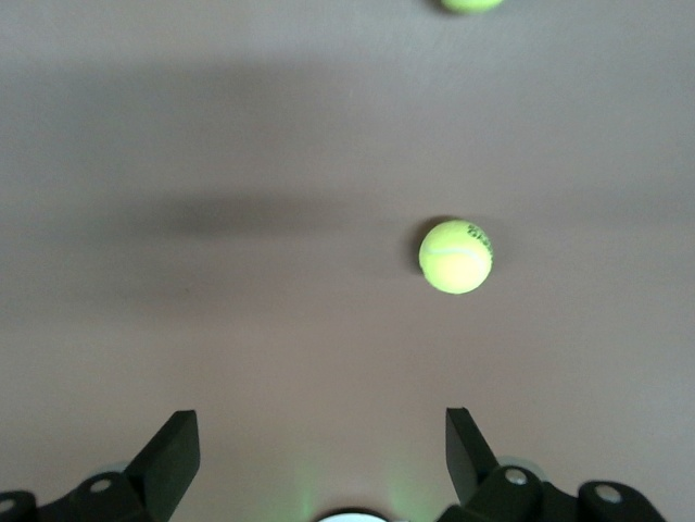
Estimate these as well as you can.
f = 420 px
(1) Which object has the greater depth, point <646, 32> or point <586, 238>?
Solution: point <586, 238>
(2) Work out how far point <228, 263> is from the camera's viewpoint. (Unit: inches)
Solution: 17.0 inches
(3) Need depth of point <529, 219> from the camera. (Unit: inches)
Solution: 16.3 inches
(4) Which one's nearer, point <89, 278> or point <639, 117>?
Solution: point <639, 117>
(5) Distance from camera to point <173, 165>: does it exceed 8 inches?
Solution: yep
